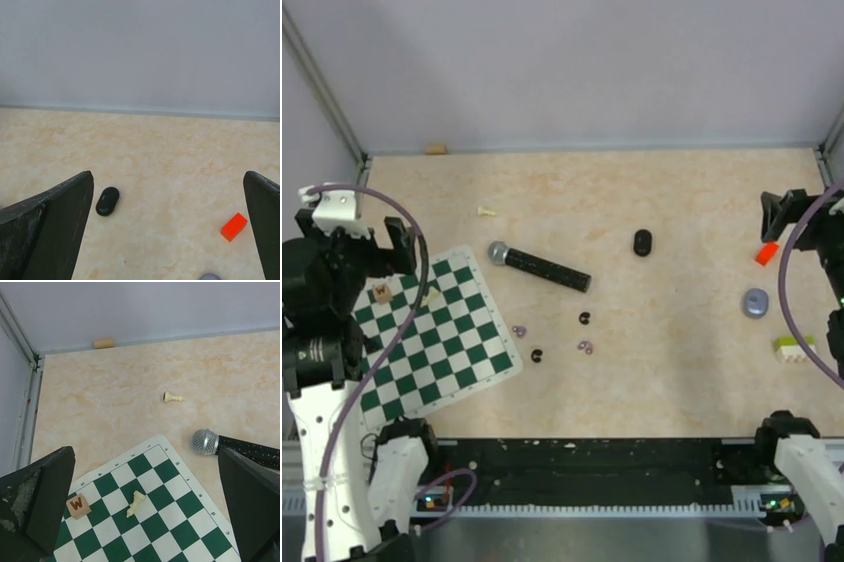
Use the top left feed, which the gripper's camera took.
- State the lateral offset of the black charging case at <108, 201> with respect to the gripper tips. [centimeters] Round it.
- Looks like 14 cm to the left.
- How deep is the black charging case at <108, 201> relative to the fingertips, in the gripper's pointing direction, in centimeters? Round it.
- 17 cm along the approach axis.
